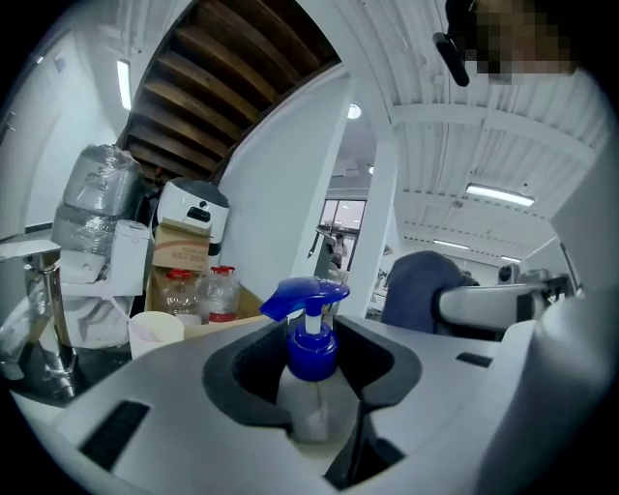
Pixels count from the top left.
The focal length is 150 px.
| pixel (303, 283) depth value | 9.4 cm |
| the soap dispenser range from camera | 8.4 cm |
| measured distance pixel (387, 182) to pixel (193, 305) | 186.3 cm |
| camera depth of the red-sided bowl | Not visible |
